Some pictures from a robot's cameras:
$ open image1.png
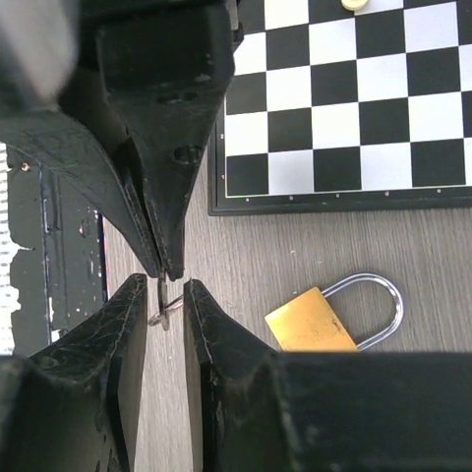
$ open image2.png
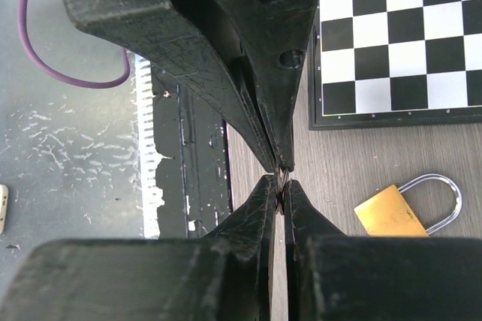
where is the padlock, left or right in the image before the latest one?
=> Right.
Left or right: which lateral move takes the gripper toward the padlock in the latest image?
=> Right.
